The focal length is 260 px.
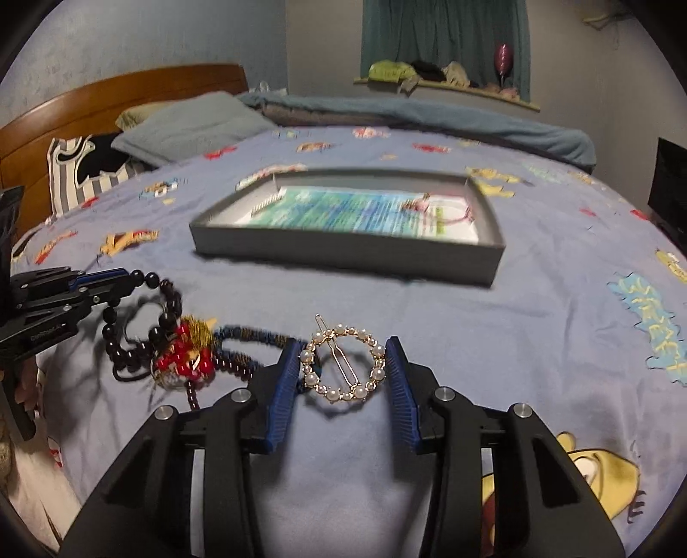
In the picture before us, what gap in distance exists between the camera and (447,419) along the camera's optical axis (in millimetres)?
65

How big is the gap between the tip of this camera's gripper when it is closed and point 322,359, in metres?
0.01

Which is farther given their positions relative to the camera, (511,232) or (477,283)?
(511,232)

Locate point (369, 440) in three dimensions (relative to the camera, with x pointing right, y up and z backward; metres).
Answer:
(0.013, -0.070, -0.102)

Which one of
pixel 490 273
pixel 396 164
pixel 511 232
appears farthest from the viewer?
pixel 396 164

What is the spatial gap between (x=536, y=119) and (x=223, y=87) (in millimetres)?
2416

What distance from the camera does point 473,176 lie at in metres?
0.44

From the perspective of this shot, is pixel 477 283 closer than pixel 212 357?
No

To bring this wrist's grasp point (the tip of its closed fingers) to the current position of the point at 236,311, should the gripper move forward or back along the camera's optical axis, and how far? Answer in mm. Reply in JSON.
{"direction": "forward", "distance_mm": 47}

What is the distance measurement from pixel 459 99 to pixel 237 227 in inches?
90.79

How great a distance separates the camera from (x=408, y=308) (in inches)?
6.58

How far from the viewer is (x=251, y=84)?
1.54m

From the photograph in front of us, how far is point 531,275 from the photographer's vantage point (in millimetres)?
186

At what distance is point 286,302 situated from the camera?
181 millimetres

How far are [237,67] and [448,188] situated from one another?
74.41 inches

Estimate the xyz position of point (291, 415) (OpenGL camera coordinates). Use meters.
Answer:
(-0.023, -0.065, -0.114)

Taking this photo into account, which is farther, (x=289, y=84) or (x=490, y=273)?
(x=289, y=84)

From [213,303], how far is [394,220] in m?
0.20

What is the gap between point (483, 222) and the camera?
22.7 centimetres

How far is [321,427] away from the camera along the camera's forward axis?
10.8cm

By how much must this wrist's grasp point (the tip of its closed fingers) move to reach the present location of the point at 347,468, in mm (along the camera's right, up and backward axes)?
(2, -43, 37)

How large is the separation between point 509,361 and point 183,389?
192mm

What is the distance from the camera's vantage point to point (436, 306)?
16.6 cm

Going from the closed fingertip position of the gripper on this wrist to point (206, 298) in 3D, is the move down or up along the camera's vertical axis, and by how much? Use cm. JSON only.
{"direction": "up", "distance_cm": 2.3}

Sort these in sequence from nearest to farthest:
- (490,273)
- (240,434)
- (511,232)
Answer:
(240,434)
(490,273)
(511,232)

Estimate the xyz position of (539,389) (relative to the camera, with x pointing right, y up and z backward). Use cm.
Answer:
(10.5, -5.8, -10.2)

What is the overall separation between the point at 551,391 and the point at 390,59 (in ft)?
9.04
